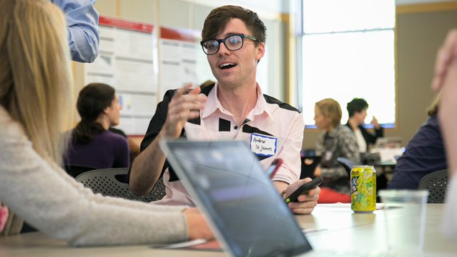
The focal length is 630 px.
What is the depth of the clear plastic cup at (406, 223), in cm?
109.9
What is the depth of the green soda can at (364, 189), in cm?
205.3
